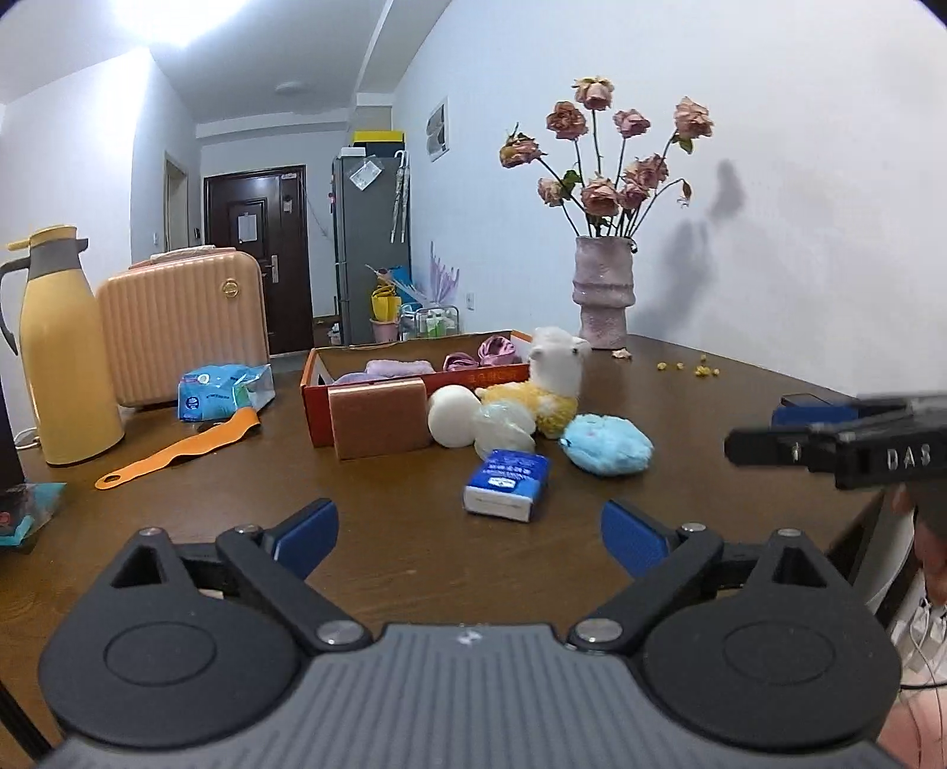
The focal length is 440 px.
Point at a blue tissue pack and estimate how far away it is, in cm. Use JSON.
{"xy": [506, 485], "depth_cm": 32.5}
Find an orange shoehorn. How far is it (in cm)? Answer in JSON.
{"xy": [178, 450], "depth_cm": 43.7}
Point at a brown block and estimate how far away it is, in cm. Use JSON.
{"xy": [382, 426], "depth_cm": 43.1}
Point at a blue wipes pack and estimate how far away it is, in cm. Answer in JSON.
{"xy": [225, 393], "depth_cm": 54.0}
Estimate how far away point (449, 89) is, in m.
2.015
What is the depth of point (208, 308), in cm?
59.7
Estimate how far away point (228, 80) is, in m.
2.570
